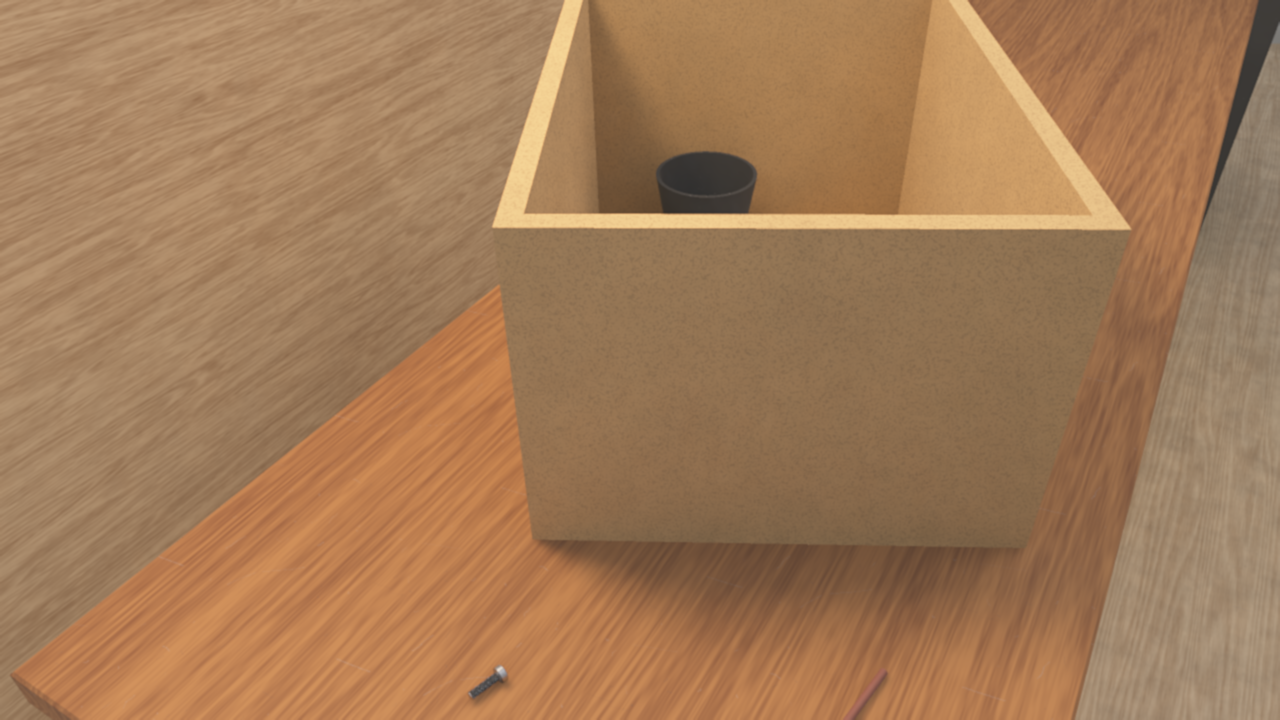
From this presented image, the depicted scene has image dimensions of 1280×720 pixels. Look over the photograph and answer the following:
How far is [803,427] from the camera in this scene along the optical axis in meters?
0.534

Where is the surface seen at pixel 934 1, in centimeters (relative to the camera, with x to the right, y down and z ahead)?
(23.1, -28.1, 76.1)

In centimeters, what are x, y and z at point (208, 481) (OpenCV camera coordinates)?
(-39.3, 11.1, 88.4)

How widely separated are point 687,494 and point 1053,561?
0.222m

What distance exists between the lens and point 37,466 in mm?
732

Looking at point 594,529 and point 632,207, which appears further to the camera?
point 632,207

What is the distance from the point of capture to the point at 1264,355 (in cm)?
218.2

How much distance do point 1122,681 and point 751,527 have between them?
124.1 cm

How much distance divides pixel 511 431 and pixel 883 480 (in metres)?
0.261

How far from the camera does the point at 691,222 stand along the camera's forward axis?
465mm

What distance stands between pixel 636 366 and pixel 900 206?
0.455 metres

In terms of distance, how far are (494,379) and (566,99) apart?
0.213 meters

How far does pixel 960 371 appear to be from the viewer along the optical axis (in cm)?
50.6

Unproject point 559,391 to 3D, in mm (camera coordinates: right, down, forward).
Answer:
(-44, 17, 525)

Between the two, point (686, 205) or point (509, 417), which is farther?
point (686, 205)

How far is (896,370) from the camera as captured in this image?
1.665ft

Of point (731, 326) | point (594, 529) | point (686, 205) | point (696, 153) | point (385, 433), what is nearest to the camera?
point (731, 326)

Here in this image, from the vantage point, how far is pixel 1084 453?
65.0 cm

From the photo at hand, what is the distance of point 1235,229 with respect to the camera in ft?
8.600

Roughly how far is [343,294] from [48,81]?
1.144 ft

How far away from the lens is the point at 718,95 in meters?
0.822

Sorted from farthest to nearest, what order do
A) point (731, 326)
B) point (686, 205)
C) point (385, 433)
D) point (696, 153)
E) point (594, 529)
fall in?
point (696, 153)
point (686, 205)
point (385, 433)
point (594, 529)
point (731, 326)

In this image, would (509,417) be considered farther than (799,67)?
No
